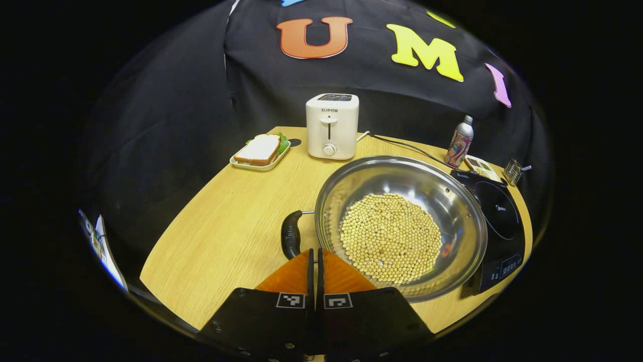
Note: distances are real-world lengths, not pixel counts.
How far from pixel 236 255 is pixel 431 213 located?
1.102 feet

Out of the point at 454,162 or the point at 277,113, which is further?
the point at 277,113

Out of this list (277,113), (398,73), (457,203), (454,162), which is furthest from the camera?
(277,113)

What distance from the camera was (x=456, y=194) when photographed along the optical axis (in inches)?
8.40

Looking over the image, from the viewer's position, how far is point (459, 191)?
209mm

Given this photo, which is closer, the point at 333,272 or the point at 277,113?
the point at 333,272

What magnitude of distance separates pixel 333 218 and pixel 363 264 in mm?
87

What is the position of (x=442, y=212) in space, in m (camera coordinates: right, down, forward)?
(0.219, 0.059, 0.227)

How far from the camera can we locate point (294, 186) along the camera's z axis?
0.32 metres

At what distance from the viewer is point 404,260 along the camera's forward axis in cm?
18.3

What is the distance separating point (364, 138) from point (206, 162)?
0.64 metres

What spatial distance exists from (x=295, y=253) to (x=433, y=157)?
0.50 metres

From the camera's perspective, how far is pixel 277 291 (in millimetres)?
74

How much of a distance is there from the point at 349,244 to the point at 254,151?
0.32m

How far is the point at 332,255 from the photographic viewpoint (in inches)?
4.96

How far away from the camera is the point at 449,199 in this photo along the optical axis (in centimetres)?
22.4

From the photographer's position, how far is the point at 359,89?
0.50 metres

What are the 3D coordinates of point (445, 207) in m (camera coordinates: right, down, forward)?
(0.226, 0.048, 0.227)

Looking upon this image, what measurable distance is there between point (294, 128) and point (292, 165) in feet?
0.89

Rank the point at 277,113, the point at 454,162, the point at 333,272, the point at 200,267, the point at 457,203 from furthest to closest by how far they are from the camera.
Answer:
the point at 277,113 → the point at 454,162 → the point at 457,203 → the point at 200,267 → the point at 333,272

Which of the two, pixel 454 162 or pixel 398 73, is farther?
pixel 398 73

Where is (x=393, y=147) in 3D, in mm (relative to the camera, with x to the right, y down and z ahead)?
(233, -136, 471)

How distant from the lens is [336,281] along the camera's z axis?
0.285 ft
